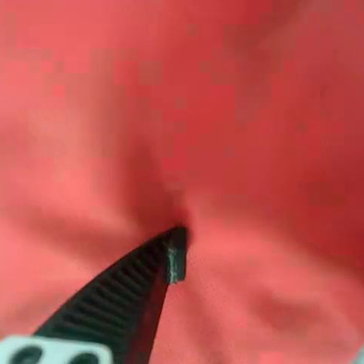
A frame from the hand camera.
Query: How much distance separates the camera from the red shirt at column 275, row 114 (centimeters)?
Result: I'd say 10.5 centimetres.
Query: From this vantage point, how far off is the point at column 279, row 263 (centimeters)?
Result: Somewhere near 12.1 centimetres.
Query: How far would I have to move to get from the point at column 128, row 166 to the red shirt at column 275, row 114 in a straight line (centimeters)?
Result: That's roughly 5.2 centimetres.
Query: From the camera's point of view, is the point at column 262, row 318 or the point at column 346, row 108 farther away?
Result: the point at column 262, row 318
